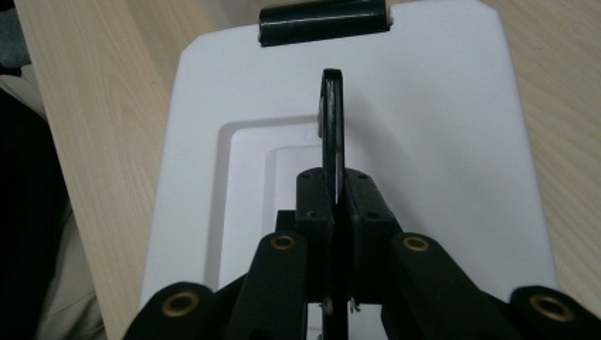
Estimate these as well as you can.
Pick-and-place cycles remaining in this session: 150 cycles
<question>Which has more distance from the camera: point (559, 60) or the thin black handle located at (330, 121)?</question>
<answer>Point (559, 60)</answer>
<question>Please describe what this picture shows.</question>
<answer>A black gripper holds a thin, dark object above a white plastic panel with a recessed area and a black cylindrical piece at its far edge, all on a light wood-grain surface.</answer>
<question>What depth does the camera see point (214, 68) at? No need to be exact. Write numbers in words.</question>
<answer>Seventeen centimetres</answer>
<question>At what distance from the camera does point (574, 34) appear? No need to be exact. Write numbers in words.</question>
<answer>Twenty-four centimetres</answer>
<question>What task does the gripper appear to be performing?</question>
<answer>The gripper appears to be holding a thin, dark object upright over a white plastic surface.</answer>
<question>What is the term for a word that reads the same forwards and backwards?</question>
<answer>Such a word is called a palindrome.</answer>
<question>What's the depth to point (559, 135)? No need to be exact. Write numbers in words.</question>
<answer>Twenty-two centimetres</answer>
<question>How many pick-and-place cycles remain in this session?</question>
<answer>150 cycles</answer>
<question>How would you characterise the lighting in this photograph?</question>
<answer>Somewhat dim, with soft shadows</answer>
